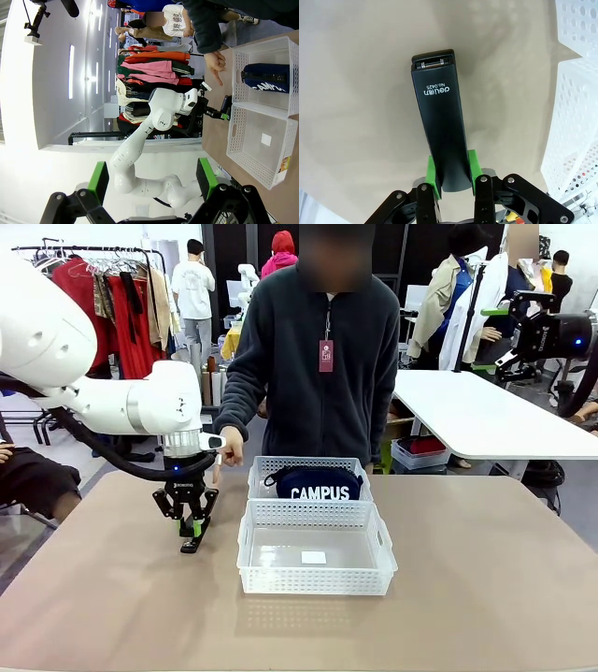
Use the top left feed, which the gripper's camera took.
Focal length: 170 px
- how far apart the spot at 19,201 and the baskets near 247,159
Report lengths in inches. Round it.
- About 125 in apart.
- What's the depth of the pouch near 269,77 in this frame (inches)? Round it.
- Somewhere near 15 in.
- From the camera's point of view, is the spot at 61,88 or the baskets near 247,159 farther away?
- The spot at 61,88.
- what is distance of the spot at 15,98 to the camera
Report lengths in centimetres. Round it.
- I'd estimate 170 cm.
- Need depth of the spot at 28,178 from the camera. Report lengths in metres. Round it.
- I'd say 1.90 m.
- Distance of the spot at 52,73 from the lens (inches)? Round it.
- Estimated at 89 in.
